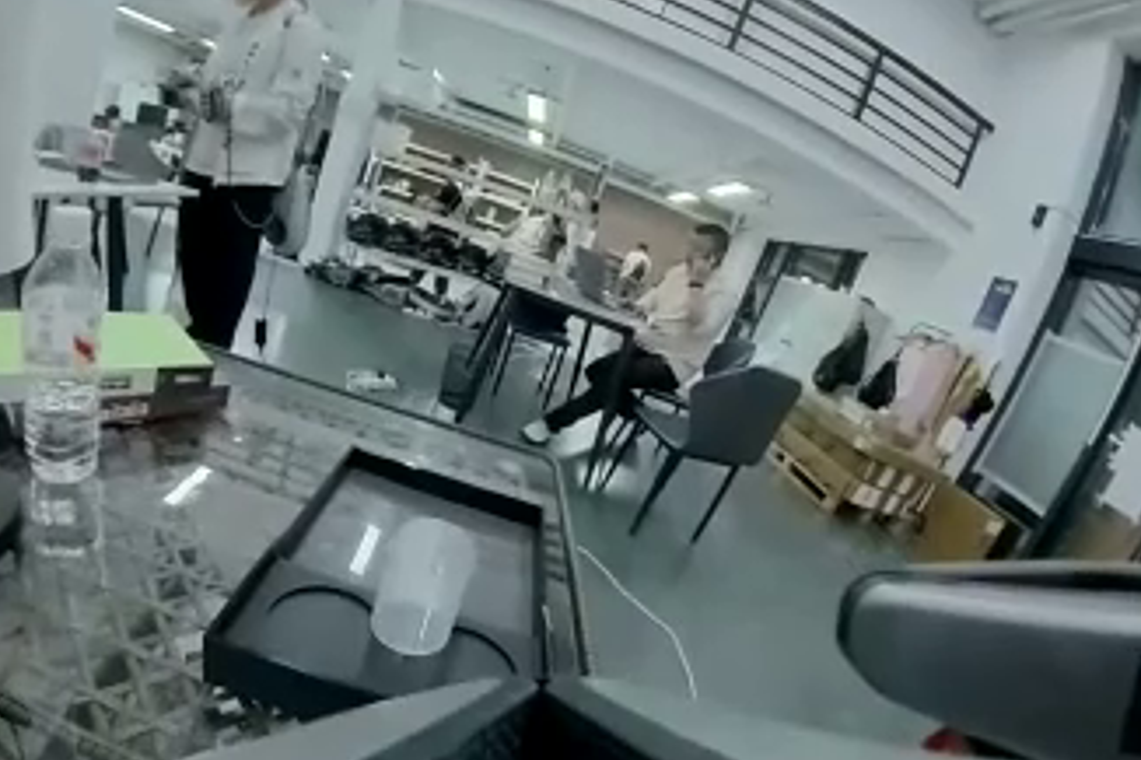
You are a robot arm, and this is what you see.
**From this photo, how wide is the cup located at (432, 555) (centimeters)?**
5.7 centimetres

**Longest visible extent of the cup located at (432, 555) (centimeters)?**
9.1 centimetres

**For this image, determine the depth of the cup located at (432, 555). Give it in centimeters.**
35.2 centimetres

